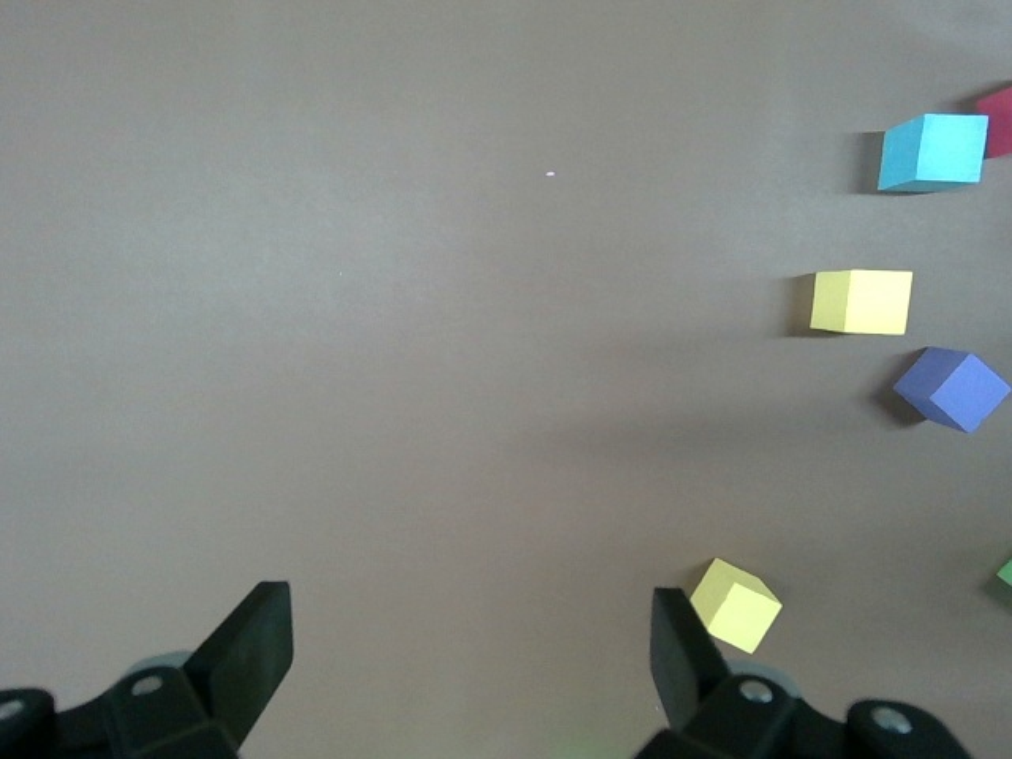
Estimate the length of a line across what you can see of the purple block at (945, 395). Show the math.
True size ≈ 7.4 cm
Edge pixels: (927, 417), (978, 359)
Size in pixels = √((978 − 927)² + (417 − 359)²) = 77 px
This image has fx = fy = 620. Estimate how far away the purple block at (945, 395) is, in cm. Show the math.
Depth = focal length × true size ÷ size in pixels = 620 × 7.4 ÷ 77 = 59.6 cm
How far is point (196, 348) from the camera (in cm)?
63.4
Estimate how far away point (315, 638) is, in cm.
69.0
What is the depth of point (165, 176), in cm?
60.6
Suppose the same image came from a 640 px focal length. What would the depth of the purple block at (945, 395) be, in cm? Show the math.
Depth = focal length × true size ÷ size in pixels = 640 × 7.4 ÷ 77 = 61.5 cm
